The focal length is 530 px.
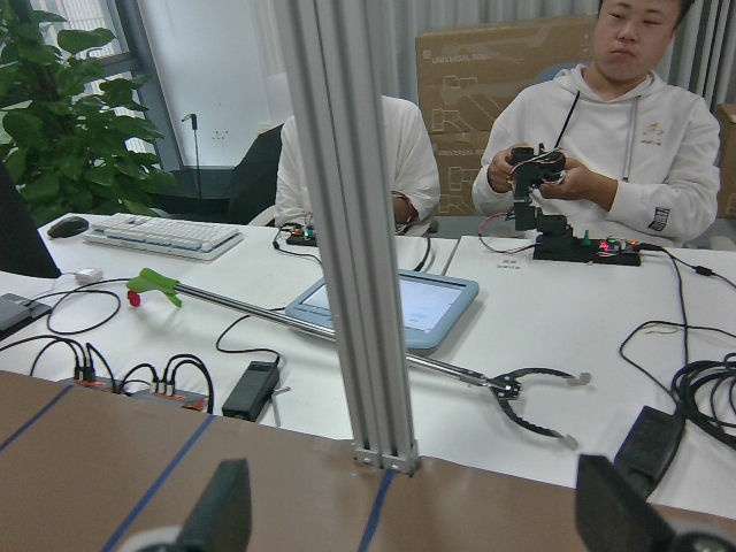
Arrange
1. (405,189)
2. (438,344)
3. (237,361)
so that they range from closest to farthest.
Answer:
(438,344) < (237,361) < (405,189)

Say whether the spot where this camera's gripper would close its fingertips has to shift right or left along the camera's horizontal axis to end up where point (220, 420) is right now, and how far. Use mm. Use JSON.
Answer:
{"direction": "left", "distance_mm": 198}

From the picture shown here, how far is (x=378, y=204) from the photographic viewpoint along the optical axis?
419mm

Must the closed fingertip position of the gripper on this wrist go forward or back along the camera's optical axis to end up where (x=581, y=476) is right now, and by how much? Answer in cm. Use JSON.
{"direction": "back", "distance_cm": 2.0}

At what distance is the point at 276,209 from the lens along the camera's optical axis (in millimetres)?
1690

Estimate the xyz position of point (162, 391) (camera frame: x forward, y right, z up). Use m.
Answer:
(0.778, -0.302, -0.168)

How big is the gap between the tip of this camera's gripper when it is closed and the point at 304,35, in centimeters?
30.6

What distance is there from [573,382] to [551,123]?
0.83 meters

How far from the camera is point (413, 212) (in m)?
1.49

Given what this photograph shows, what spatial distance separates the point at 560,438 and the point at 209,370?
21.33 inches

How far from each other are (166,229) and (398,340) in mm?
1028

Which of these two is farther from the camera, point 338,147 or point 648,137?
point 648,137

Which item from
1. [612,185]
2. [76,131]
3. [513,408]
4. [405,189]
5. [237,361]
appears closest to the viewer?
[513,408]

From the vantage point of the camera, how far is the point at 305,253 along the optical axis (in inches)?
47.09

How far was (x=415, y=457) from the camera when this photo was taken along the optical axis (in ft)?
1.84

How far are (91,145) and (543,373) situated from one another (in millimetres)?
2662

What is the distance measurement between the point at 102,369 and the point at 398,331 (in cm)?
58.7

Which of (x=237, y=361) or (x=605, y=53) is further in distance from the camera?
(x=605, y=53)

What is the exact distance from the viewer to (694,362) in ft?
2.45

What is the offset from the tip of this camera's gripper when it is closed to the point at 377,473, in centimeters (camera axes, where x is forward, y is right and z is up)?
(40.4, -0.4, -15.0)

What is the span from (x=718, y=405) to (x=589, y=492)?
687 millimetres

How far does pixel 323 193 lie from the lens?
16.56 inches

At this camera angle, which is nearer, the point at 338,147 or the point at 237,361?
the point at 338,147

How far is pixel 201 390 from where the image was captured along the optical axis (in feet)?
2.62

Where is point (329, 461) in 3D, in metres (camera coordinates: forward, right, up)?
(0.589, -0.045, -0.204)

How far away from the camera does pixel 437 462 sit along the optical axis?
1.869 feet

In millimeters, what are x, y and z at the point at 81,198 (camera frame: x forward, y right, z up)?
(2663, -1442, 388)
